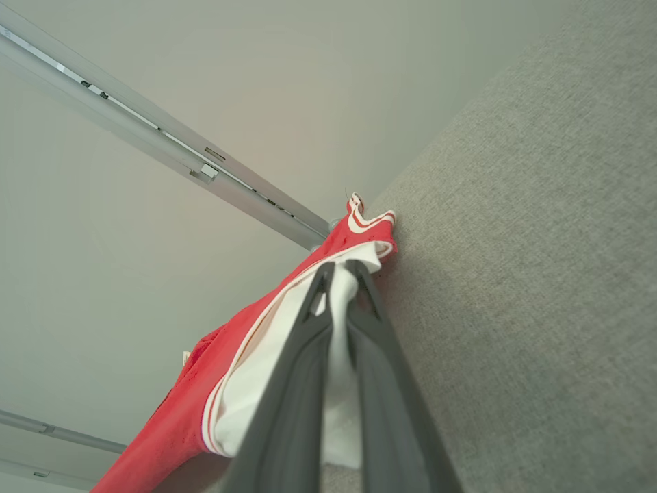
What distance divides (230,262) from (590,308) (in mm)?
632

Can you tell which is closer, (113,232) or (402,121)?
(402,121)

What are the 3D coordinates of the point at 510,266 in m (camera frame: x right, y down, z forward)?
(0.086, 0.009, 0.159)

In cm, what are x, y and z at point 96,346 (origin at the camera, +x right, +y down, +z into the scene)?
(-55.5, 24.0, 80.0)

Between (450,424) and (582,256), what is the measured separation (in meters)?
0.087

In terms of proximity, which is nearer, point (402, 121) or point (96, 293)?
point (402, 121)

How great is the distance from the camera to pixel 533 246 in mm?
154

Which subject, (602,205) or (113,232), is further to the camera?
(113,232)

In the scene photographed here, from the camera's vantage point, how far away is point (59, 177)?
0.571 metres

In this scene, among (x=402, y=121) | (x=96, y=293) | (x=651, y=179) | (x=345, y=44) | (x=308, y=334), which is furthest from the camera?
(x=96, y=293)

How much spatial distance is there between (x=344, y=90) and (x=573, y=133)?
16.07 inches

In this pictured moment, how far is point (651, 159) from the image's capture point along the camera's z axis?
0.432 feet

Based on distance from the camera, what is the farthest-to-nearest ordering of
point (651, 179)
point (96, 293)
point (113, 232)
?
point (96, 293), point (113, 232), point (651, 179)

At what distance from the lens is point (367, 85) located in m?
0.520

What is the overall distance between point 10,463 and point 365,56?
4.614ft

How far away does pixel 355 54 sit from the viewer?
19.52 inches

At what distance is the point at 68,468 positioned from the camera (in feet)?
3.234

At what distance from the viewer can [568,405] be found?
0.364 ft

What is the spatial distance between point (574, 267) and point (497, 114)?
156 millimetres

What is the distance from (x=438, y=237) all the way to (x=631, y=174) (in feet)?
0.325

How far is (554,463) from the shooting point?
0.105 meters

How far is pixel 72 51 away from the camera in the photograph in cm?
47.7

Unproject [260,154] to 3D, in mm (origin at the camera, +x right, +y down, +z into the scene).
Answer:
(-115, -157, 578)
